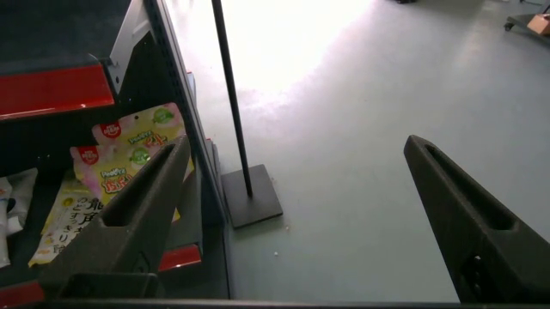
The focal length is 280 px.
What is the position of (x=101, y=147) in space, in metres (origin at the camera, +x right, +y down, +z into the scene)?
(-0.332, -0.017, 0.538)

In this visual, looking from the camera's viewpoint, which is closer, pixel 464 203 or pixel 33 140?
pixel 464 203

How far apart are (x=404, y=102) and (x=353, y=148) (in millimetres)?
569

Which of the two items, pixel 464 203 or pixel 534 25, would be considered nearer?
pixel 464 203

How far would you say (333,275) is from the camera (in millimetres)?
1092

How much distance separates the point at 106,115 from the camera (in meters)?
0.662

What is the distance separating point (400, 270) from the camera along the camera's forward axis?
1113mm

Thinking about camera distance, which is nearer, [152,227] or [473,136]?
[152,227]

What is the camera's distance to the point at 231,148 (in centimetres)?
146.6

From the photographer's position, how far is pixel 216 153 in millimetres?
1365

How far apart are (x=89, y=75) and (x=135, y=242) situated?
0.275 metres

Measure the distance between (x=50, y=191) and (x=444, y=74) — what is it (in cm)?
231.1

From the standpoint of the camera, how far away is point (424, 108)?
1767 mm

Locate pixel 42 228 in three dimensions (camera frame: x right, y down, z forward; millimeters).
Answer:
(-520, 163, 628)

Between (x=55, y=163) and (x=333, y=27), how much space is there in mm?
2216

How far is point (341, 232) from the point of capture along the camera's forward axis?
1.211 m

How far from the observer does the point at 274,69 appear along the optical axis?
6.348 feet

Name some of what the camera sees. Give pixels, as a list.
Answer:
- snack bags (137, 163)
